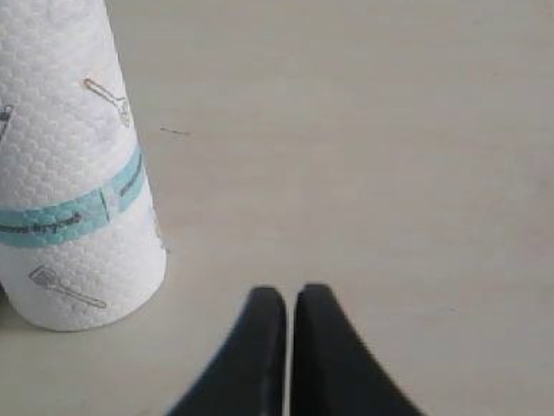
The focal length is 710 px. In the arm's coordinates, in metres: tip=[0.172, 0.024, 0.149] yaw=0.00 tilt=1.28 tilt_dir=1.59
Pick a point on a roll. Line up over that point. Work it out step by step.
Roll: at (17, 75)
Spot straight below the gripper: below the picture
Offset right in the picture ≈ -0.103 m
Offset up in the picture ≈ 0.150 m
Picture right, in the arm's axes = (cos(yaw), sin(yaw)) = (cos(0.00), sin(0.00)) = (1.000, 0.000)
Picture up, in the arm's axes = (-sin(yaw), cos(yaw)) = (0.000, 1.000)
Move = offset right × picture right + offset up × picture up = -0.103 × (1.000, 0.000) + 0.150 × (0.000, 1.000) = (-0.103, 0.150) m
Target = tip + move = (0.172, 0.024) + (-0.103, 0.150) = (0.069, 0.174) m
Length of the move = √((-0.103)² + 0.150²) = 0.182 m
Lined up before moving (within 0.02 m)? 0.182 ≥ 0.02, so no
